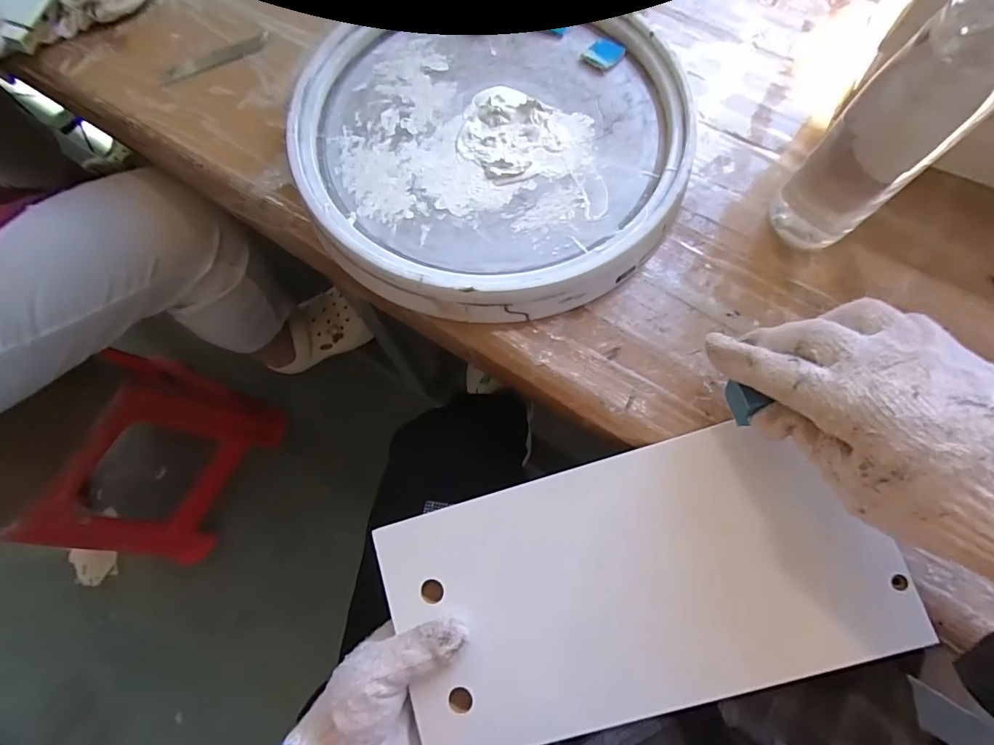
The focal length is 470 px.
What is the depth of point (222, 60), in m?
0.405
